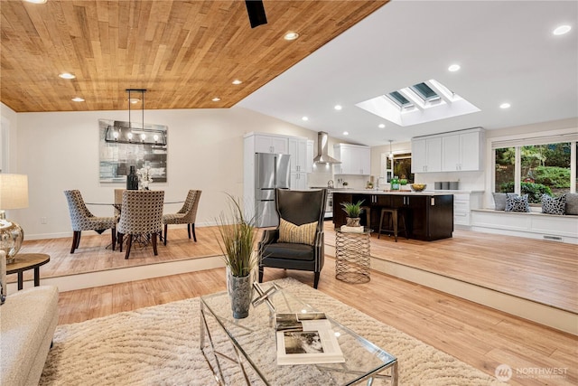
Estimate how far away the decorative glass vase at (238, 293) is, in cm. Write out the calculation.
Endpoints: (227, 267), (243, 319)
Actual size ≈ 32.1 cm
Apparent size = sqrt((243 - 227)^2 + (319 - 267)^2) = 54 px
Focal length ≈ 290 px
Distance from the camera = focal length * actual size / apparent size = 290 * 32.1 / 54 = 172.4 cm
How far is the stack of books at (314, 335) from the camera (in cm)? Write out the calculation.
Endpoints: (276, 357), (344, 357)
Actual size ≈ 33.3 cm
Apparent size = 344 - 276 = 68 px
Distance from the camera = focal length * actual size / apparent size = 290 * 33.3 / 68 = 142.0 cm
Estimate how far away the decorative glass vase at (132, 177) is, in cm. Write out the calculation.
Endpoints: (132, 165), (132, 190)
Actual size ≈ 37.9 cm
Apparent size = 190 - 165 = 25 px
Distance from the camera = focal length * actual size / apparent size = 290 * 37.9 / 25 = 439.6 cm
